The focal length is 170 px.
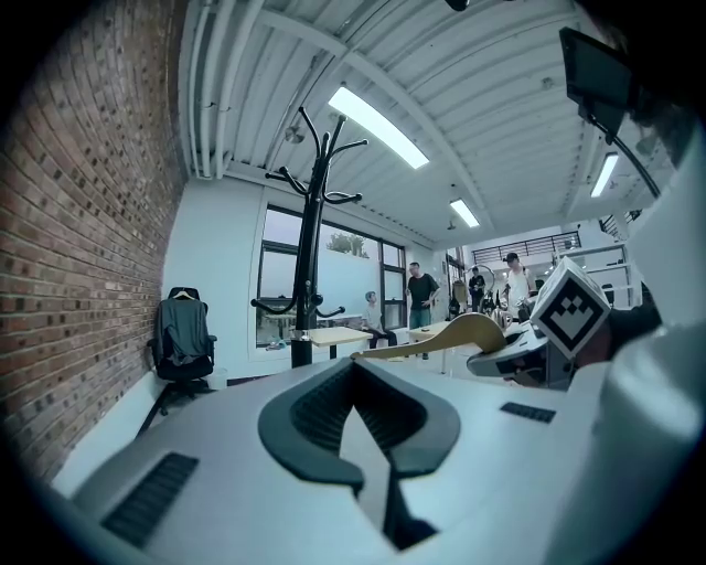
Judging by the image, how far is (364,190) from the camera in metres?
2.667

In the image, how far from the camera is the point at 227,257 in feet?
5.786

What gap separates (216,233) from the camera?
1.681 metres

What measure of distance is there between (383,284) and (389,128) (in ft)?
10.038

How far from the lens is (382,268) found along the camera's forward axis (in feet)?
12.707

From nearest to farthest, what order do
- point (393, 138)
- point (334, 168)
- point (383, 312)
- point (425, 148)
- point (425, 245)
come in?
point (393, 138) < point (425, 148) < point (334, 168) < point (383, 312) < point (425, 245)

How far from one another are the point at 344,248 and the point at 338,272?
1.687 feet

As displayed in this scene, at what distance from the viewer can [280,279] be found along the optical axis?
97.34 inches

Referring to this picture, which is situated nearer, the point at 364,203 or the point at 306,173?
the point at 306,173

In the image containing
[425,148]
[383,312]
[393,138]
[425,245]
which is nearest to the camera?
[393,138]

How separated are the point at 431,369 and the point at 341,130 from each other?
11.489 feet

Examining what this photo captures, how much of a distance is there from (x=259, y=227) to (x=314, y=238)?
82.75 inches

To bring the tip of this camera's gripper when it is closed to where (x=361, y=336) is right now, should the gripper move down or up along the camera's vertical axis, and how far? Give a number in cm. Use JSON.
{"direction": "down", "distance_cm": 51.6}

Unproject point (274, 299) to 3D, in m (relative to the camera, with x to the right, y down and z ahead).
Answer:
(-1.189, 0.278, 2.373)

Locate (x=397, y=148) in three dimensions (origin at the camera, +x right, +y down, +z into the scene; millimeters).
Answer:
(451, -1336, 1379)

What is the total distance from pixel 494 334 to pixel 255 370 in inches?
96.79

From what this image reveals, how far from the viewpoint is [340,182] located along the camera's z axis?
2.471 m

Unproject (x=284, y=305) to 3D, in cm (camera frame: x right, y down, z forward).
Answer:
(-107.0, 37.2, 247.0)

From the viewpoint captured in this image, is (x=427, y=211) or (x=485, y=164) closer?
(x=485, y=164)

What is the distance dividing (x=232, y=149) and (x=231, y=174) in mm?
339

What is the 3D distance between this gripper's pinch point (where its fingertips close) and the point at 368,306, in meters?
3.198

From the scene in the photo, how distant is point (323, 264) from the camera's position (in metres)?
2.943

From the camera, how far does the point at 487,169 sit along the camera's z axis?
71.16 inches

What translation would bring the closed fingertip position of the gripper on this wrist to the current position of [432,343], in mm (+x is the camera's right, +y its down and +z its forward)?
(123, 49, 136)

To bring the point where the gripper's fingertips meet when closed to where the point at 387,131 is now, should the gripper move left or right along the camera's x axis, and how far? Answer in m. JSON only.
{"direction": "right", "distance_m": 0.309}

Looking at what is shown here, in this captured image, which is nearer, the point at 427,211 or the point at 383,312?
the point at 427,211

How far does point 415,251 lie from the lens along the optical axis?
169.68 inches
